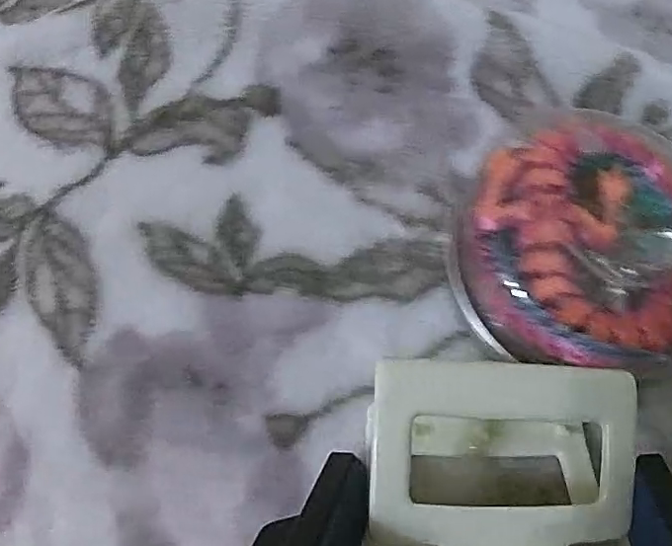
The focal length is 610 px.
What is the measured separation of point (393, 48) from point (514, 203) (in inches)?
3.02

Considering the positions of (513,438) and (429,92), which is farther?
(429,92)

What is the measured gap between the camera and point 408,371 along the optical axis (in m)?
0.109

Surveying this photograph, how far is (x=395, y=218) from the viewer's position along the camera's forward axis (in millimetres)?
157

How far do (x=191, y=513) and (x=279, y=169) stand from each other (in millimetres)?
89

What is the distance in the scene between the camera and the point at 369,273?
149 millimetres

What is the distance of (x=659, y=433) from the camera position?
133 mm

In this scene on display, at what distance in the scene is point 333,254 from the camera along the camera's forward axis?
151 mm

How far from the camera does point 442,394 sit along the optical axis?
4.22 inches

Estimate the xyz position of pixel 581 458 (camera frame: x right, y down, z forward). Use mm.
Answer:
(47, 37, 109)

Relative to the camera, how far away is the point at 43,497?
0.122m

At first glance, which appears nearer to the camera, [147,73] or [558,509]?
[558,509]

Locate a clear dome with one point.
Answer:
(591, 268)

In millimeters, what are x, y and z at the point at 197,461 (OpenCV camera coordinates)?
(-32, 40, 128)

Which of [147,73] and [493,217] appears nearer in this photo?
[493,217]

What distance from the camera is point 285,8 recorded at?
0.600ft

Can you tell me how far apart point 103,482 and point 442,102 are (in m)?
0.137

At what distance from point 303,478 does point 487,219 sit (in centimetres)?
7.1
